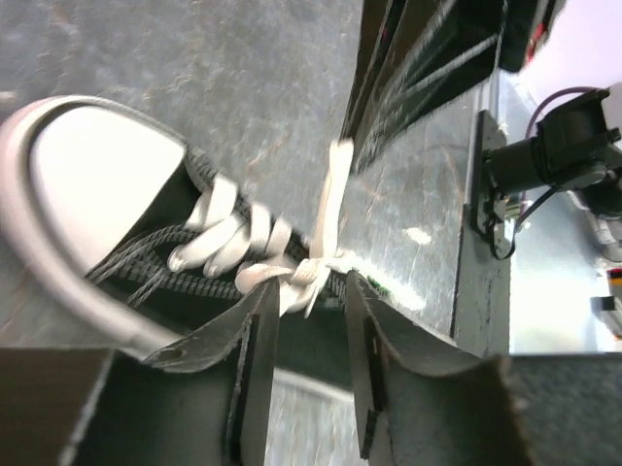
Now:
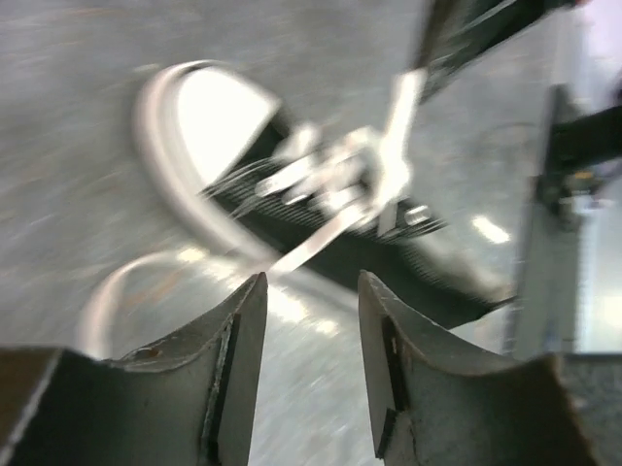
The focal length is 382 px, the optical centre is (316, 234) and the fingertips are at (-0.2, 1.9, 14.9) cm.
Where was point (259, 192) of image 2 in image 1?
[170, 265]
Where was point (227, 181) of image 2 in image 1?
[125, 254]
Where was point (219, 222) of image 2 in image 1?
[114, 305]
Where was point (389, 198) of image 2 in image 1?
[321, 271]
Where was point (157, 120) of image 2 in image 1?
[19, 178]
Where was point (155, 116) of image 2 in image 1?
[14, 173]
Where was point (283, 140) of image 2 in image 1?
[200, 197]
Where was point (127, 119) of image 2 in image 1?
out of view
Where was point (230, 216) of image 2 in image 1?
[130, 299]
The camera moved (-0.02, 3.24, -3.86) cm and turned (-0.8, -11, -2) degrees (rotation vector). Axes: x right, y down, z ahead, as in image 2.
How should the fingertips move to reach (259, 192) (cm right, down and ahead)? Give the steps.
In image 1: (170, 265)
Lens distortion: small
With the camera's turn undone = (170, 265) rotated by (0.8, 11, 2) degrees = (248, 255)
Parallax in y = 255 - 192 = 63 px
Pixels from centre = 255 - 234 = 21 px
Depth = (focal length · move down - pixels from centre · move ahead) / parallax = (382 · 3.24 - 21 · (-3.86)) / 63 = (1237.68 - (-81.06)) / 63 = 1318.74 / 63 = 20.9 cm
Right of the camera = (x - centre x) · depth / focal length = (259 - 316) · 20.9 / 382 = -3.1 cm
Down from the camera = (y - centre y) · depth / focal length = (192 - 234) · 20.9 / 382 = -2.3 cm
From the fingertips = (right, down, depth) - fingertips = (-3.1, -2.3, 20.9) - (-0.2, 1.9, 14.9) = (-2.9, -4.2, 6.0) cm
Would the fingertips close on that exact spot? no
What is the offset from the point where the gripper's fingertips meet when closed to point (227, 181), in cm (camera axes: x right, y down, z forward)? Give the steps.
In image 1: (125, 254)
Lens distortion: small
With the camera's turn undone = (125, 254) rotated by (0.8, 11, 2) degrees = (209, 242)
Parallax in y = 242 - 181 = 61 px
Pixels from centre = 242 - 234 = 8 px
Depth = (focal length · move down - pixels from centre · move ahead) / parallax = (382 · 3.24 - 8 · (-3.86)) / 61 = (1237.68 - (-30.88)) / 61 = 1268.56 / 61 = 20.8 cm
Right of the camera = (x - centre x) · depth / focal length = (227 - 316) · 20.8 / 382 = -4.8 cm
Down from the camera = (y - centre y) · depth / focal length = (181 - 234) · 20.8 / 382 = -2.9 cm
From the fingertips = (right, down, depth) - fingertips = (-4.8, -2.9, 20.8) - (-0.2, 1.9, 14.9) = (-4.6, -4.8, 5.9) cm
Would the fingertips close on that exact spot? no
